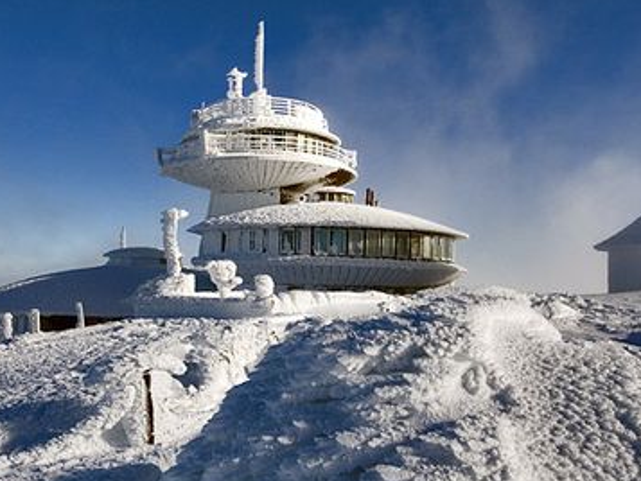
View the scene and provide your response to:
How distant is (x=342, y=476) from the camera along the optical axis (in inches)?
118

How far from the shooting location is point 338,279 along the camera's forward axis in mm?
23675

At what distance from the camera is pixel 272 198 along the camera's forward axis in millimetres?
29826

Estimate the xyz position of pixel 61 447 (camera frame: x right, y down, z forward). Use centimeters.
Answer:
(-322, 258, 787)

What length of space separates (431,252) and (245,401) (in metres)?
22.7

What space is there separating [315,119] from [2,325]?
17535mm

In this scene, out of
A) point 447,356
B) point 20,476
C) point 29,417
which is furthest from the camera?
point 29,417

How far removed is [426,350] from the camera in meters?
3.54

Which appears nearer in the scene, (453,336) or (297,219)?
(453,336)

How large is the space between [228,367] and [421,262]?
14.3 metres

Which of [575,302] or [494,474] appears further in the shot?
[575,302]

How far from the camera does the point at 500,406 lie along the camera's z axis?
3426 mm

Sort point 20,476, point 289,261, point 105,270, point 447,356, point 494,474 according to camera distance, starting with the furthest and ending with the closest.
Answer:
point 105,270 > point 289,261 > point 20,476 > point 447,356 > point 494,474

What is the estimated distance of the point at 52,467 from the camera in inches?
274

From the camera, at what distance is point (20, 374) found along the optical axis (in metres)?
11.2

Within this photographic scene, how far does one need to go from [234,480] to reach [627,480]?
1.85m

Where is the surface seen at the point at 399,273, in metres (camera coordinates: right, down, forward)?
(2.77, 1.26, 24.32)

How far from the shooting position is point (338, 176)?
107ft

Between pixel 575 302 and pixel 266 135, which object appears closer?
pixel 575 302

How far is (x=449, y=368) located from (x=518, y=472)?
0.67m

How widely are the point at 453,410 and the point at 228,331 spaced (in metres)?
10.2

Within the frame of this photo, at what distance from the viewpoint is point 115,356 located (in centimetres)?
1136

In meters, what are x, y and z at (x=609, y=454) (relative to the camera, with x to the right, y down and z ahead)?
(1.37, 1.04, 3.27)
